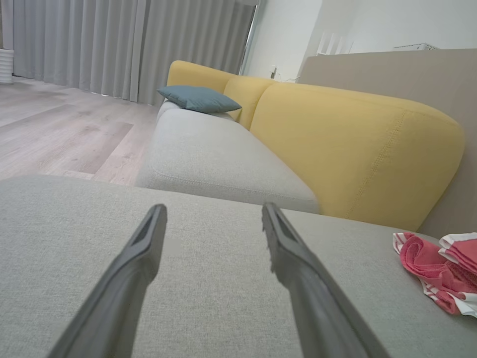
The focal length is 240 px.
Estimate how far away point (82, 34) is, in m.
3.15
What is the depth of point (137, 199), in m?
0.43
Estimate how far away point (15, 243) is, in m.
0.28
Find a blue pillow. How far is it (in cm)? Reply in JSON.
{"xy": [196, 98], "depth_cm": 167.3}
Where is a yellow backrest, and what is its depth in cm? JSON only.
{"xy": [370, 147], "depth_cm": 67.0}
